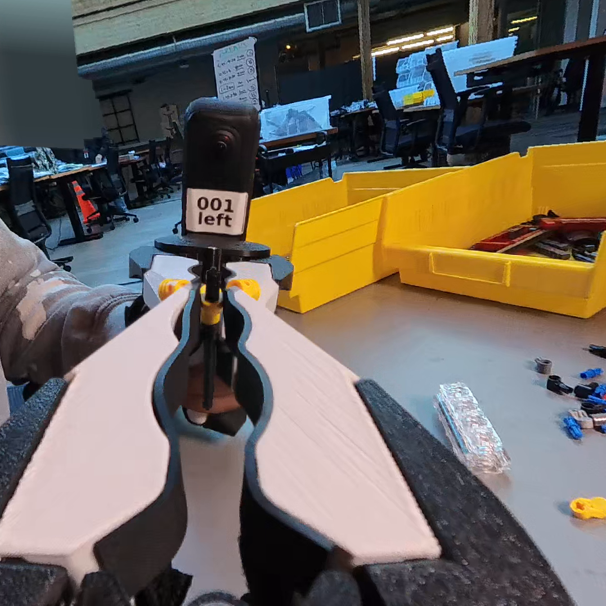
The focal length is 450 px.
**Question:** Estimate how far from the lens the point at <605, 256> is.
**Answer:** Approx. 402mm.

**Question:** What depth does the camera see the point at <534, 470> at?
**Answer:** Approx. 268mm.

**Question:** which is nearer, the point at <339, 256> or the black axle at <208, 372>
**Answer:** The black axle at <208, 372>.

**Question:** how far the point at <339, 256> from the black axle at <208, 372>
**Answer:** Approx. 370mm.

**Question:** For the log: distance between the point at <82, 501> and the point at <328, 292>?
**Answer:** Approx. 476mm.

